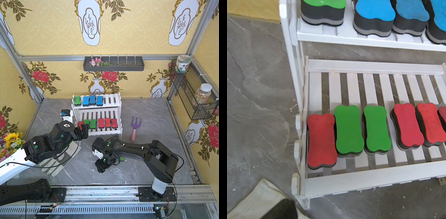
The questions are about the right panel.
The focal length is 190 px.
The white shelf at column 387, row 174 — depth?
A) 2.5 in
B) 6.2 in
C) 9.9 in
D) 3.9 in
C
The surface at column 284, row 19 — depth?
A) 6.7 in
B) 3.9 in
A
The surface at column 431, row 151 — depth?
A) 5.2 in
B) 23.4 in
C) 2.4 in
D) 11.0 in
D
The surface at column 241, row 163 — depth?
A) 7.3 in
B) 15.8 in
B
The surface at column 433, row 22 — depth?
A) 6.9 in
B) 12.9 in
C) 3.7 in
D) 23.9 in
A
The surface at column 347, row 180 — depth?
A) 9.7 in
B) 6.7 in
A
